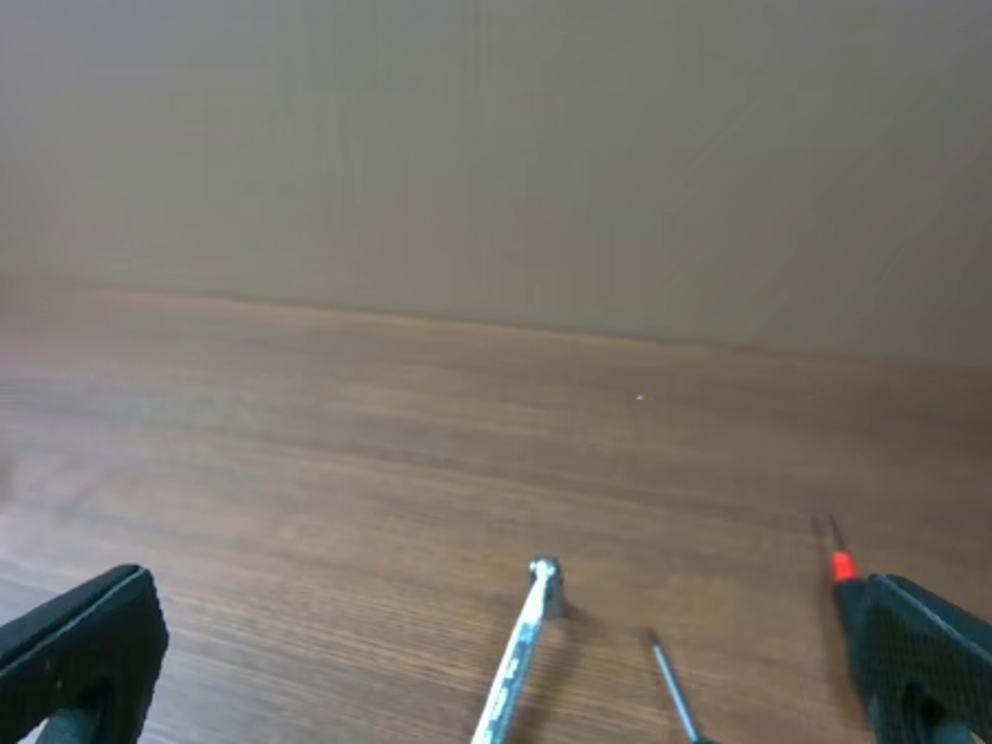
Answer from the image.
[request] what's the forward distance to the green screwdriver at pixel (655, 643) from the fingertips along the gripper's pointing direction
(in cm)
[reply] 17.2 cm
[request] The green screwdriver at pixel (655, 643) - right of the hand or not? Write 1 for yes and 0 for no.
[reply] 1
